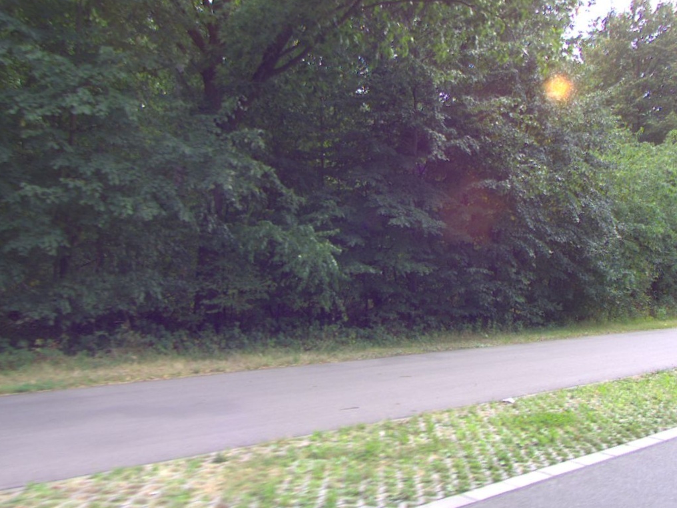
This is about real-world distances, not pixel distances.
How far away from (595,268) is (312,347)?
10.6 meters

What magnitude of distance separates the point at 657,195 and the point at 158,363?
1851 cm

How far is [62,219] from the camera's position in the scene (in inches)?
482

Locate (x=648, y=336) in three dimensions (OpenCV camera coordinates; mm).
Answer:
(7503, 1938, 16528)

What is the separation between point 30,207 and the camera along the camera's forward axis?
10733mm

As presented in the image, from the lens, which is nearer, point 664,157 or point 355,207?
point 355,207

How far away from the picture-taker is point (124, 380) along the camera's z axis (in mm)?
8690

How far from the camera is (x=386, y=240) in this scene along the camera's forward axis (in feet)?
51.5

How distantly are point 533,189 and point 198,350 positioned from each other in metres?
8.66

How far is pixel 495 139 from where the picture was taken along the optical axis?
15981 millimetres

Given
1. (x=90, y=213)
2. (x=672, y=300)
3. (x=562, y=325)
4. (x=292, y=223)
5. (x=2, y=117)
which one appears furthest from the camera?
(x=672, y=300)

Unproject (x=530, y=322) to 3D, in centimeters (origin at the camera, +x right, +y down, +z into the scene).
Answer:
(553, 192, 1955)

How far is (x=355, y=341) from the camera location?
1402 cm

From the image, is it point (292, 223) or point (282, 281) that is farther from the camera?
point (282, 281)

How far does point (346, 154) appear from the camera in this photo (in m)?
18.5

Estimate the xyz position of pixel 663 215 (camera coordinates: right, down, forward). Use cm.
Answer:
(1015, -114, 2145)

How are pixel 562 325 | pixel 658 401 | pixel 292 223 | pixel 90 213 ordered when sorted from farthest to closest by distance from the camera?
1. pixel 562 325
2. pixel 292 223
3. pixel 90 213
4. pixel 658 401

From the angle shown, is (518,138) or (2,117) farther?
(518,138)

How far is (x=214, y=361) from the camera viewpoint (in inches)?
402

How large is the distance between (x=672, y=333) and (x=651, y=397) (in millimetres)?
9806

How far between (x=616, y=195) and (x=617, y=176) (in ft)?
1.83

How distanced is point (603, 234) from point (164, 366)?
1534cm

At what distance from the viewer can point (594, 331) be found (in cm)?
1720
